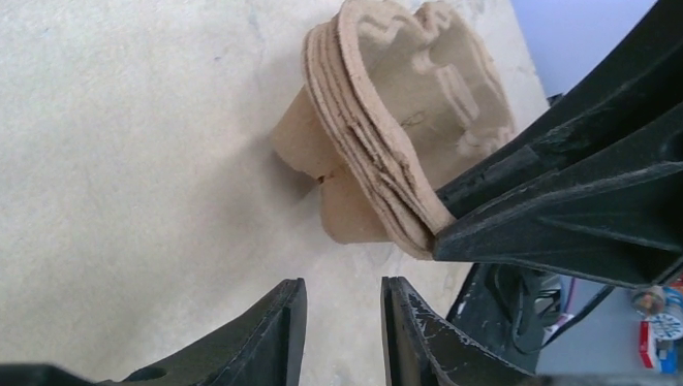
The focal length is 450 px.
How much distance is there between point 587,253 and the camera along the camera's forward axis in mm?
153

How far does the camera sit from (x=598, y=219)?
0.456ft

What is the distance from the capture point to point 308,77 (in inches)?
6.25

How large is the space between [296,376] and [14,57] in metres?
0.147

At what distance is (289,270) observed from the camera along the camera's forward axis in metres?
0.230

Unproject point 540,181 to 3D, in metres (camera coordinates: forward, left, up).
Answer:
(0.135, -0.062, 0.004)

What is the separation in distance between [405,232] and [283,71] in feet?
0.462

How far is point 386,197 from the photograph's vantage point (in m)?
0.152

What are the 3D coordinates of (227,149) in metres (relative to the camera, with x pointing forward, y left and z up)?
(0.218, 0.054, 0.021)

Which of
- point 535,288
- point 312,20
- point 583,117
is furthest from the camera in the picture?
point 535,288

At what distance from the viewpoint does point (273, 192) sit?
0.762 feet

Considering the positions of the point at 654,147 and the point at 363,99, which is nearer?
the point at 654,147

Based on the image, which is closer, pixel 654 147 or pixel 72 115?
pixel 654 147

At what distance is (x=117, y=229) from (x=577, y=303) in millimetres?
478

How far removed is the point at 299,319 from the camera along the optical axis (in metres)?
0.126

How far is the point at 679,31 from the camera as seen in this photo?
0.390 feet

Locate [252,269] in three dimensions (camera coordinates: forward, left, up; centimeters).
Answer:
(21.4, 4.2, -3.7)

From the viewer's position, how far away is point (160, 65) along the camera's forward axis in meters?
0.202

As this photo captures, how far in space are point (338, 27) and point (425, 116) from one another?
79 millimetres

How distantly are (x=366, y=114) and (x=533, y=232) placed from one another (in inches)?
2.74

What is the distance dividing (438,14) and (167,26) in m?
0.124

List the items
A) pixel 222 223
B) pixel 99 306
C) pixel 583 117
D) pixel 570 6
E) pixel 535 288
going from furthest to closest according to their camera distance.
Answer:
1. pixel 570 6
2. pixel 535 288
3. pixel 222 223
4. pixel 99 306
5. pixel 583 117

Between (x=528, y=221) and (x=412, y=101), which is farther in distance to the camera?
(x=412, y=101)
